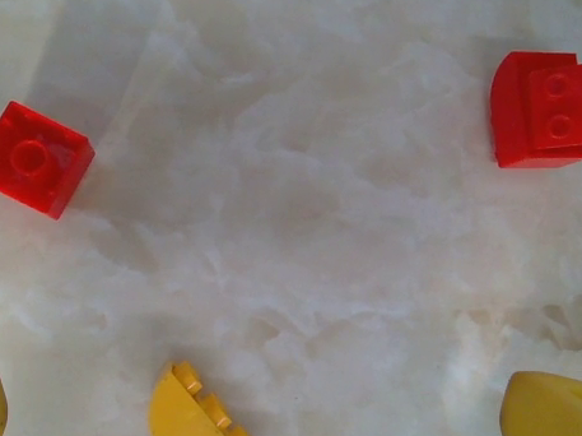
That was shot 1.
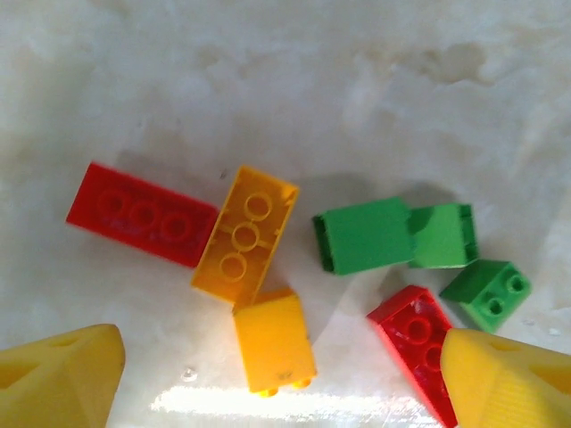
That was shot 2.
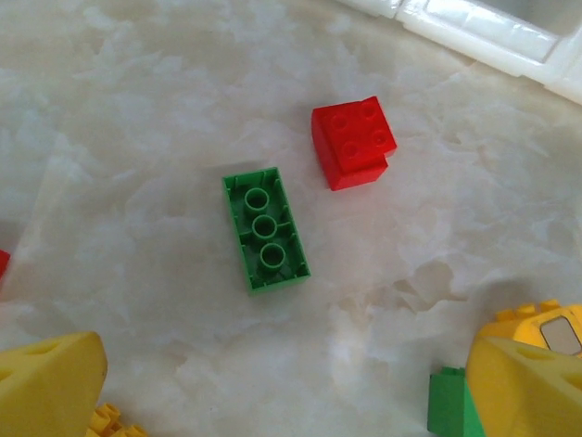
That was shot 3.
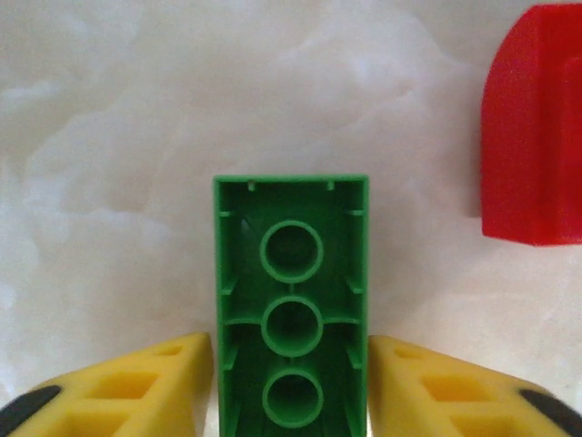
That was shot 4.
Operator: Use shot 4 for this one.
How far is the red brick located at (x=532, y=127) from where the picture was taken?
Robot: 6.9 cm
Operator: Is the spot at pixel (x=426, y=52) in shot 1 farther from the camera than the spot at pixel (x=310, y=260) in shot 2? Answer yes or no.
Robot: Yes
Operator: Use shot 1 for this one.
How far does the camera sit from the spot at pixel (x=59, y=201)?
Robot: 18.0 cm
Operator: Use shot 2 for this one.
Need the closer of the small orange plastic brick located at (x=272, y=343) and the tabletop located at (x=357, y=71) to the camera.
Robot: The small orange plastic brick
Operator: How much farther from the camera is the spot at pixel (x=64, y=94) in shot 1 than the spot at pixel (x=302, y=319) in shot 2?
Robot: 4.2 cm
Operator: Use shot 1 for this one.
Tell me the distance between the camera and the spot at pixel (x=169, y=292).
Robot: 19.9 cm
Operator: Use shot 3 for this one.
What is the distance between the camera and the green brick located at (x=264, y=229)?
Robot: 19.9 cm
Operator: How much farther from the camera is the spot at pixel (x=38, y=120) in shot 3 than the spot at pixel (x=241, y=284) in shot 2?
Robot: 4.3 cm
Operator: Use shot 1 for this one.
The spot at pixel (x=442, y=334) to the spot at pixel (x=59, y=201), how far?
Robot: 16.7 cm
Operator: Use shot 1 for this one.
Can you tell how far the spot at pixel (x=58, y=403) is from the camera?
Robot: 18.4 cm
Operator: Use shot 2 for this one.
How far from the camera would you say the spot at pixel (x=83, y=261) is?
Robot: 18.4 cm
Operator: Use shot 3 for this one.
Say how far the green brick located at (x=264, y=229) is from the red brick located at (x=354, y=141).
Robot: 6.8 cm
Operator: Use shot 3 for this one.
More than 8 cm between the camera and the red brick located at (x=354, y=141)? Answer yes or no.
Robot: Yes
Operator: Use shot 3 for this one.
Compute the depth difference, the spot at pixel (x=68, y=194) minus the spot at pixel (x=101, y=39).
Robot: -3.9 cm
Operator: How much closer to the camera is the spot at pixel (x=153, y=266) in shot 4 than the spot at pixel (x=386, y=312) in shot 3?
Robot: 11.2 cm
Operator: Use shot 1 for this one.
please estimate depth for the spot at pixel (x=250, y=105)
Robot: 21.8 cm
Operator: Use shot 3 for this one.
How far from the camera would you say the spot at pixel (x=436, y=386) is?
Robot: 19.3 cm
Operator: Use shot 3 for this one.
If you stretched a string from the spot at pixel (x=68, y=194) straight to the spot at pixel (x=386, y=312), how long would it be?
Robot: 19.2 cm
